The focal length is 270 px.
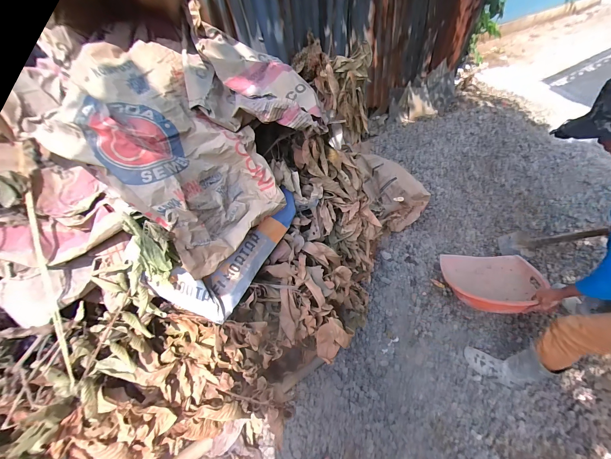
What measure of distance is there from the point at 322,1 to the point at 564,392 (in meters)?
2.370

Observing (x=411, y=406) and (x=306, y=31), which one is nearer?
(x=411, y=406)

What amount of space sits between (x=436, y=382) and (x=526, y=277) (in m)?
0.651

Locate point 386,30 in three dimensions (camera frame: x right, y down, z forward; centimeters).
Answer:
(56.9, -140.0, 188.7)

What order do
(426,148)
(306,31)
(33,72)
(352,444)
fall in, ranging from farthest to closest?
1. (426,148)
2. (306,31)
3. (352,444)
4. (33,72)

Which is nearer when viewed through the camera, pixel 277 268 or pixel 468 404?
pixel 277 268

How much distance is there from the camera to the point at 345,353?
1.259 m

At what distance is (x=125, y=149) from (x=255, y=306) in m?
0.545

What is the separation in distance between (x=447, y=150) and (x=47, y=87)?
191.9cm

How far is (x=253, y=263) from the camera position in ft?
2.658

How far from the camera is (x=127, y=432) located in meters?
0.682

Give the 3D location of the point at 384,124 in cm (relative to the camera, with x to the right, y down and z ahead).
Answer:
(69.8, -93.6, 237.6)

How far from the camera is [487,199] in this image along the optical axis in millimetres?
1715

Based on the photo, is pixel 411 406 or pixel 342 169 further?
pixel 411 406

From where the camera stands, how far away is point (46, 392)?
67.0 cm

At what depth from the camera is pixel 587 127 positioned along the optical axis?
2.643ft

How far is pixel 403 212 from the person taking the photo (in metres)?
1.472

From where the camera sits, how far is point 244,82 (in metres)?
0.761

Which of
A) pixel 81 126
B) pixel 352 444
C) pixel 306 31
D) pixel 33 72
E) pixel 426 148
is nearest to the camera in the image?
pixel 81 126

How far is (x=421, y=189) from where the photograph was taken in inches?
56.19

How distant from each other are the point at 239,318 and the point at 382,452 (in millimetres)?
888

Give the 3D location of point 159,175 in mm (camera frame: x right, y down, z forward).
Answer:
(-314, -116, 575)

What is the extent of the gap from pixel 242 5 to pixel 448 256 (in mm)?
1658
